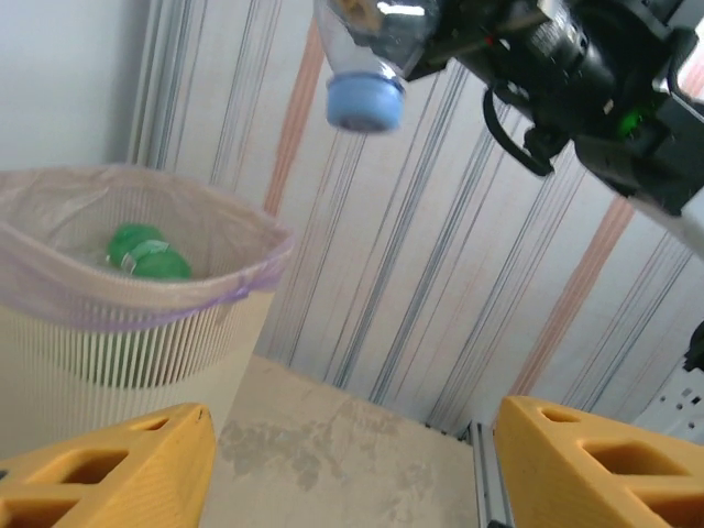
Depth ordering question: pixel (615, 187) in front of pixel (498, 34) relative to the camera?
no

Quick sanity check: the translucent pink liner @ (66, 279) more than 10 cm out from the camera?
yes

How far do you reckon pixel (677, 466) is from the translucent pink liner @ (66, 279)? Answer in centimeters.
My estimate is 33.6 cm.

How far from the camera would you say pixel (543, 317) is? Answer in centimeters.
It's 70.9 cm away.

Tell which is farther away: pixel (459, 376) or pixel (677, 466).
Pixel (459, 376) sits farther back.

